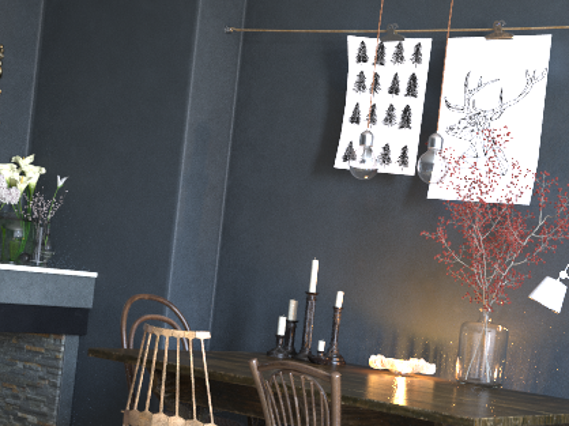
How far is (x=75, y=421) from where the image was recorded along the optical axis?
5.72 metres

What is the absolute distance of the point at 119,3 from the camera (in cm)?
582

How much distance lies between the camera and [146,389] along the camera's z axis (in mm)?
5437

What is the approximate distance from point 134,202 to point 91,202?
291 millimetres

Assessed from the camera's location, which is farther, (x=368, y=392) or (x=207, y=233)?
(x=207, y=233)

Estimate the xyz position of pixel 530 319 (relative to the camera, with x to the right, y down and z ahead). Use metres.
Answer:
(0.94, 0.41, 4.59)

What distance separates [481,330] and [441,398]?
24.5 inches

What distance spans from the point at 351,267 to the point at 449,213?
0.53 metres

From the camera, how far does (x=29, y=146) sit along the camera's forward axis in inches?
242

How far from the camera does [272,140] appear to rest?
5.51 m

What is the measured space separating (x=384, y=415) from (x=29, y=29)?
324 centimetres

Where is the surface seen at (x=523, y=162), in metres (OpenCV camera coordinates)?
(0.90, -0.19, 4.58)

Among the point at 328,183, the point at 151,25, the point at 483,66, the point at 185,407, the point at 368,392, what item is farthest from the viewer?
the point at 151,25

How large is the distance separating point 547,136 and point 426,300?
817mm

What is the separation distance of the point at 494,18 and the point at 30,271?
2.31m

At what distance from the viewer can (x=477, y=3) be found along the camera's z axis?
4.90 meters

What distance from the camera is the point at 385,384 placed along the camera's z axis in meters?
4.08

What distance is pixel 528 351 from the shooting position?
4.58 meters

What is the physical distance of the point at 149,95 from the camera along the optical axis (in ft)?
18.5

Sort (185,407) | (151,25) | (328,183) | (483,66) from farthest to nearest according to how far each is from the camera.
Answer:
(151,25) → (328,183) → (483,66) → (185,407)

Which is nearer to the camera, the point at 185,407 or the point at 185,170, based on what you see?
the point at 185,407

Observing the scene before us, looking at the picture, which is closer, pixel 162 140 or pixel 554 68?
pixel 554 68

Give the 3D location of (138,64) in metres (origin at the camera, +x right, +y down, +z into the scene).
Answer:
(-0.68, -0.69, 5.69)
